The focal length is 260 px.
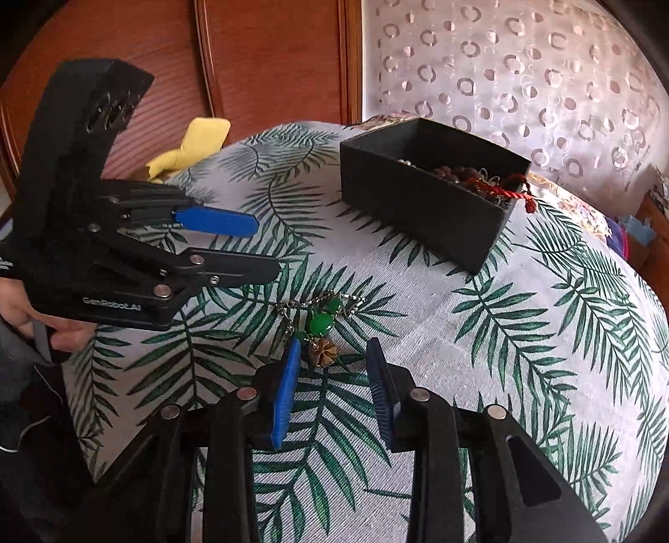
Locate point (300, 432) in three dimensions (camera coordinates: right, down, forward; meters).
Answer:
(-0.016, 0.071, 0.106)

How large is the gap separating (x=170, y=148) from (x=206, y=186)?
64.1 centimetres

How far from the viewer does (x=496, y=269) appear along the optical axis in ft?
0.528

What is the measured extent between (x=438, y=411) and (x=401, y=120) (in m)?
1.387

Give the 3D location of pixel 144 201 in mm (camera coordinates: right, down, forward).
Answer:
(-120, -51, 125)

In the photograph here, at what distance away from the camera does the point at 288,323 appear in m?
0.145

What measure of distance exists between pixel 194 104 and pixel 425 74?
172.0 cm

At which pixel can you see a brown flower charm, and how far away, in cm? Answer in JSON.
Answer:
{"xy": [323, 353], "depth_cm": 12.8}

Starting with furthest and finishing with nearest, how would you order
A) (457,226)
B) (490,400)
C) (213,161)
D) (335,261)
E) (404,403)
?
(213,161)
(335,261)
(457,226)
(490,400)
(404,403)

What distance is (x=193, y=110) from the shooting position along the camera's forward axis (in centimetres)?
62.5

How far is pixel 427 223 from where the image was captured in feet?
0.529

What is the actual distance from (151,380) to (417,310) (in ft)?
0.554

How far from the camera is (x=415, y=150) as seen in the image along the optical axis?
0.788 feet

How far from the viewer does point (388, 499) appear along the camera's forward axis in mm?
82

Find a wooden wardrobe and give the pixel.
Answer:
(251, 63)

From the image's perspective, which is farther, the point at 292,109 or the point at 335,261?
the point at 292,109

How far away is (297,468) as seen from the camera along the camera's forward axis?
0.311 ft

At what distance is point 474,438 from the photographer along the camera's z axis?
63mm

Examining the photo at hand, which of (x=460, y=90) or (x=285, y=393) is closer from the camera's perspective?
(x=285, y=393)

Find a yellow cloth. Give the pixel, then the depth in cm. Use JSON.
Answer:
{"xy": [188, 146], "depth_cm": 47.4}
